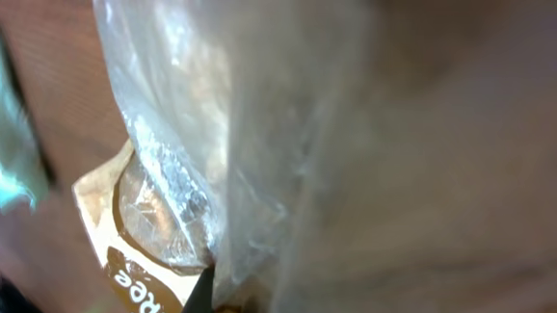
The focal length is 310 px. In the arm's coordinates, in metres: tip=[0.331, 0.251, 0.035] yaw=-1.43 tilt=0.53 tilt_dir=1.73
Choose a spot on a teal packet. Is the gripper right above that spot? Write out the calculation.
Teal packet: pixel (12, 177)
Where the gripper would land: (296, 223)
Offset right in the image ≈ -0.202 m
Offset up in the image ≈ -0.023 m (measured parallel to the ground, though from here the point appears above the landing spot)
Image right, in the arm's axes = (cos(yaw), sin(yaw)) = (cos(-1.43), sin(-1.43)) = (0.140, -0.990)
Image up, in the arm's axes = (-sin(yaw), cos(yaw)) = (0.990, 0.140)
Move = offset right * image right + offset up * image up = -0.202 * (0.140, -0.990) + (-0.023) * (0.990, 0.140) = (-0.051, 0.197) m
Target = tip + move = (0.331, 0.251) + (-0.051, 0.197) = (0.280, 0.448) m
Distance to move = sqrt((-0.051)^2 + 0.197^2) = 0.203 m
Lined up (within 0.02 m)? 0.203 >= 0.02, so no
